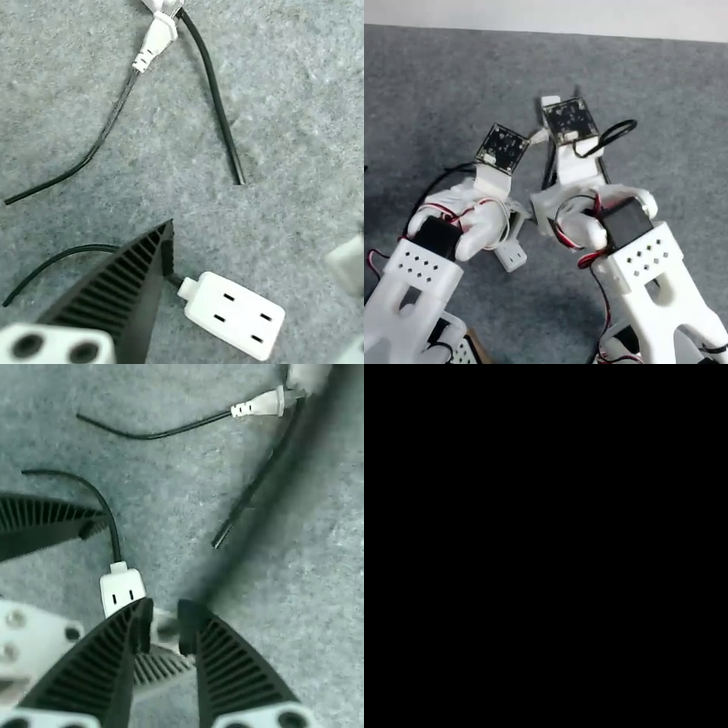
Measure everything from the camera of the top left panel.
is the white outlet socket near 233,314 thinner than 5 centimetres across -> yes
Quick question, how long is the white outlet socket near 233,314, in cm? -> 5.6 centimetres
